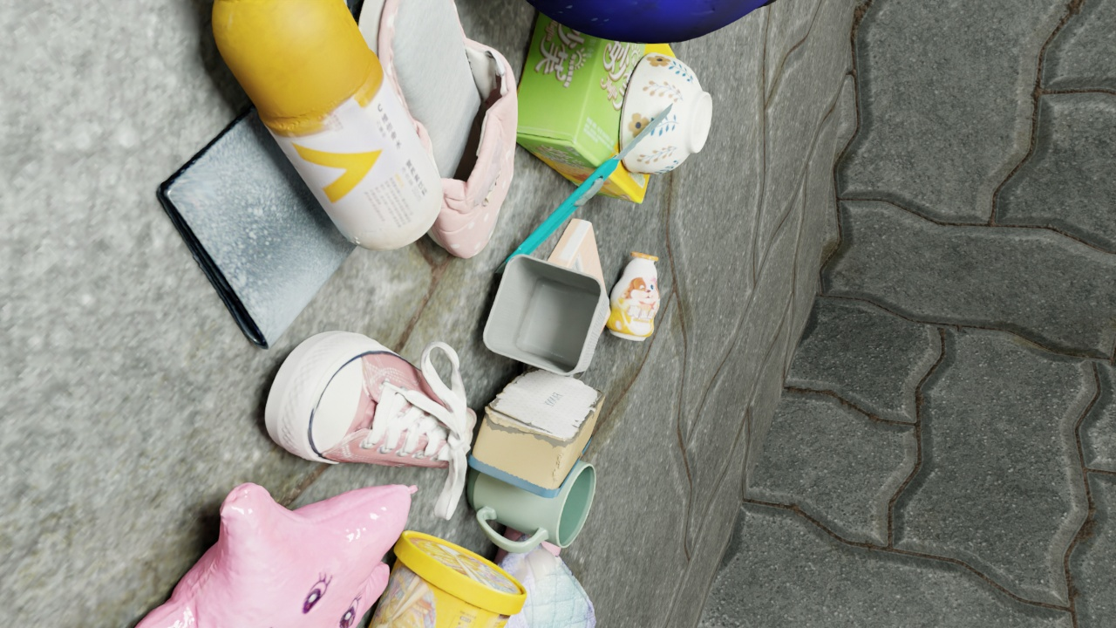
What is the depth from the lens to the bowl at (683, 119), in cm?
75.6
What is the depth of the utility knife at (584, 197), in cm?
71.5
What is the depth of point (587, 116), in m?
0.726
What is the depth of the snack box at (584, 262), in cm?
88.5
